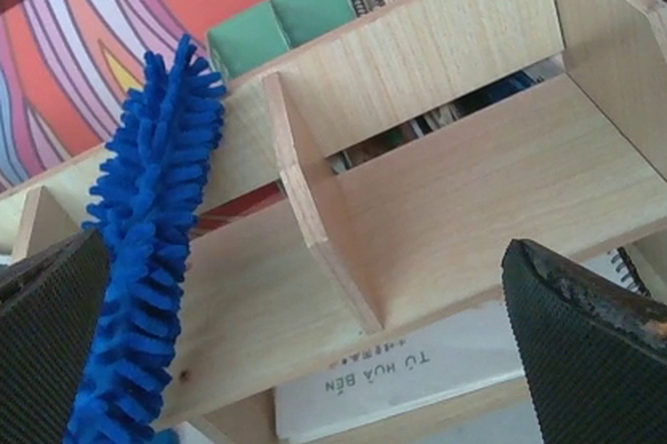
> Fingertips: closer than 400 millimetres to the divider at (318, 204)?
Yes.
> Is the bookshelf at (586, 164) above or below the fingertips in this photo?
Above.
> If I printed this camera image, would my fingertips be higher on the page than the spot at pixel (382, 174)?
No.
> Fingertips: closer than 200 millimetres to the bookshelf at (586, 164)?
No.
